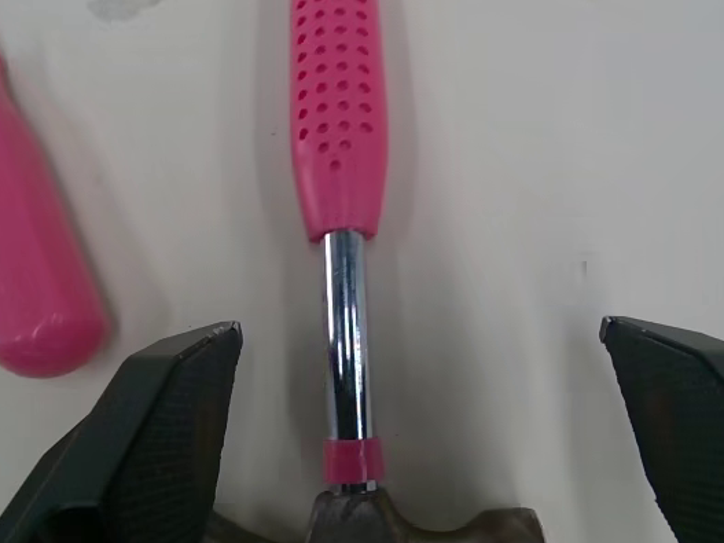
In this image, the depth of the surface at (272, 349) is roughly 11.6 centimetres.
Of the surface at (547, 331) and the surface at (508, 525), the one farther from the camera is the surface at (547, 331).
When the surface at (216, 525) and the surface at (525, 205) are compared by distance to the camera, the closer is the surface at (216, 525).
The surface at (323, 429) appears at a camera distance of 11.1 centimetres.
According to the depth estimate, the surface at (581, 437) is 11.0 centimetres from the camera.
